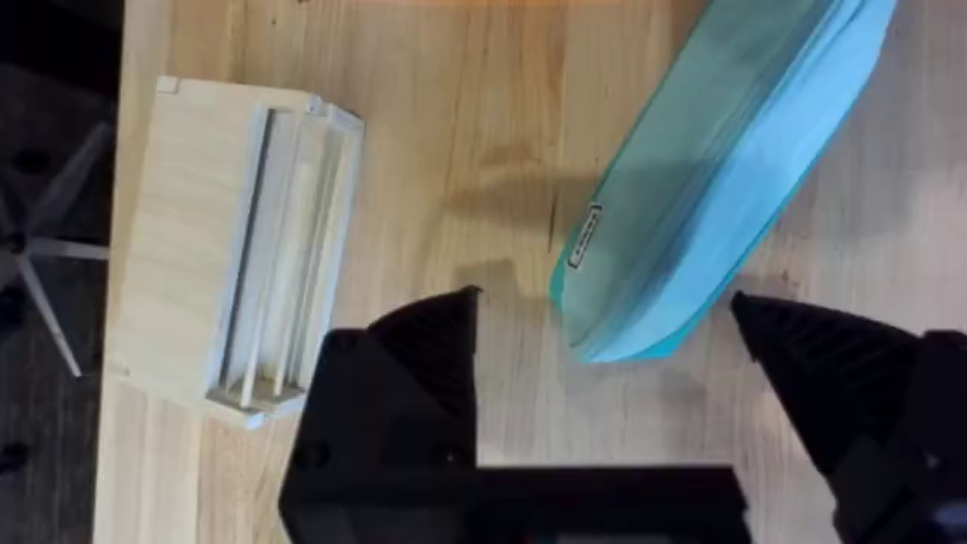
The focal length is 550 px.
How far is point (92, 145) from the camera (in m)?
1.276
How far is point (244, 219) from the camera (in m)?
0.309
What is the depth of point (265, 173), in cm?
31.6
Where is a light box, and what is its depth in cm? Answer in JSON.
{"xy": [234, 248], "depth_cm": 30.8}
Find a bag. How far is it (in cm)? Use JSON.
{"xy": [710, 197], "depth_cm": 20.7}
